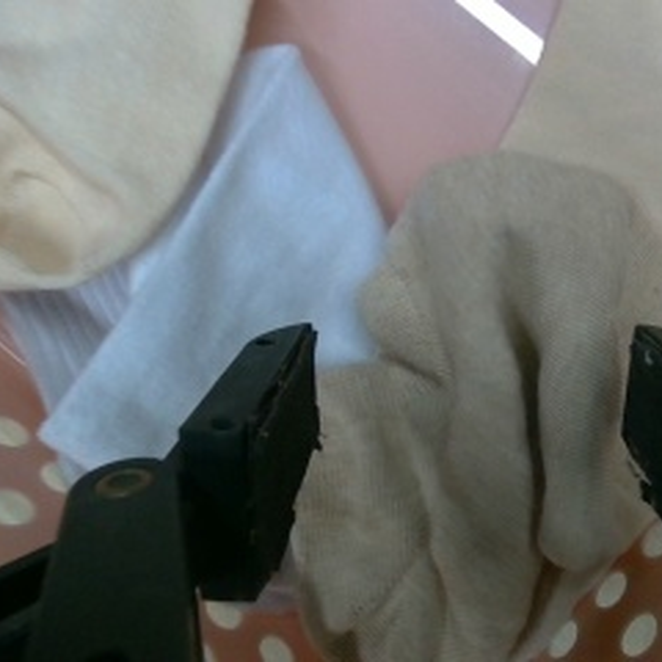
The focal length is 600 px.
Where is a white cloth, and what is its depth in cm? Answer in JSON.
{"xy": [257, 266], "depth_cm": 12.4}
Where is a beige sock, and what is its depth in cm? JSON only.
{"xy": [26, 108], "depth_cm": 11.7}
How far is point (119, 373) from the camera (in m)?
0.110
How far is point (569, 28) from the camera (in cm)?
13.6
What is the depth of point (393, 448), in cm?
12.3
